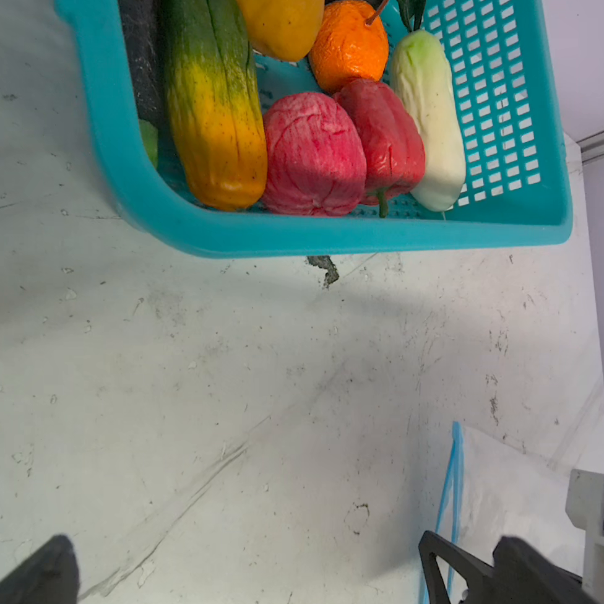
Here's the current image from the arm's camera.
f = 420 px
If I add a logo on one half, which half makes it overlap the part of the teal basket located at (484,19), left or right?
A. left
B. right
Answer: B. right
Which half of the picture would contain the part of the teal basket located at (484,19), left or right, after a flip that keeps the top and bottom edges where they are?
A. right
B. left
Answer: B. left
